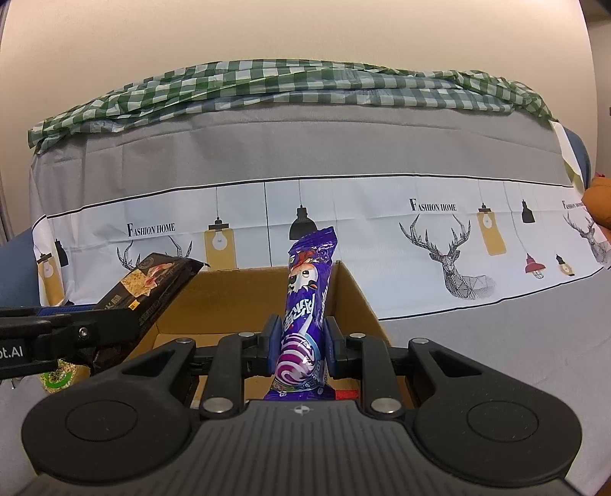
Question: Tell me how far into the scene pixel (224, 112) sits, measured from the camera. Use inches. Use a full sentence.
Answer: The z-distance from the camera to pixel (224, 112) is 20.6 in.

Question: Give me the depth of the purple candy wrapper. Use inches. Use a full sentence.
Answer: The depth of the purple candy wrapper is 5.4 in.

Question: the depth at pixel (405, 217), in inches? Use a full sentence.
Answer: In camera coordinates, pixel (405, 217) has a depth of 22.6 in.

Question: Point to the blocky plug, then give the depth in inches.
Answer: No blocky plug in view, so I can't say.

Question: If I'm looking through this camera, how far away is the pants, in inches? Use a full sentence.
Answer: I can't spot any pants.

